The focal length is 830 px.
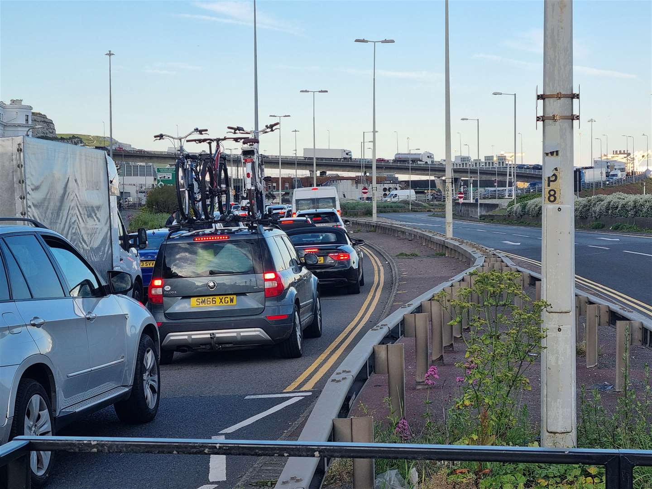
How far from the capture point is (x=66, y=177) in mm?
13047

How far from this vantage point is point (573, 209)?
539 centimetres

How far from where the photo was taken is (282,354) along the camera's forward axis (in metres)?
10.8

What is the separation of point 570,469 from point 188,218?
420 inches

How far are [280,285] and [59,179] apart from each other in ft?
14.7

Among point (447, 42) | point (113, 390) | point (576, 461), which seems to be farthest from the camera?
point (447, 42)

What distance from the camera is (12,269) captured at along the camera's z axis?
18.1ft

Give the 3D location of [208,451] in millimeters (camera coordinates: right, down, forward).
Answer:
(-369, 652, 2602)

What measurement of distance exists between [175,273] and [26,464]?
7.80 m

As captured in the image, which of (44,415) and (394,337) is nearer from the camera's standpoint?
(44,415)

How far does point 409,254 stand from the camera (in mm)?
30234

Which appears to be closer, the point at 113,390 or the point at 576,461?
the point at 576,461

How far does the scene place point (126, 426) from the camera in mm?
7273

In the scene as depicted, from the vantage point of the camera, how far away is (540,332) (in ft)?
17.7

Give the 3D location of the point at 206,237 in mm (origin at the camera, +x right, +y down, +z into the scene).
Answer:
(-1524, -89, 10516)

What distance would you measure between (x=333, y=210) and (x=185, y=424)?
68.9ft

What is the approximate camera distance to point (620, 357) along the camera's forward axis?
790 centimetres

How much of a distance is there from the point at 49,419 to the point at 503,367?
10.5 ft

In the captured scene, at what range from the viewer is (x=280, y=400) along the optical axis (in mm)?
8250

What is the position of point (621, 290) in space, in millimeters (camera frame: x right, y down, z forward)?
(6343, 996, 17734)

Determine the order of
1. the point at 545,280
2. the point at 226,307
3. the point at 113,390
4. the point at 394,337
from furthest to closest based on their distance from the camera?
the point at 226,307, the point at 394,337, the point at 113,390, the point at 545,280

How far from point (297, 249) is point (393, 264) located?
876 centimetres

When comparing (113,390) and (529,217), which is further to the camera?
(529,217)
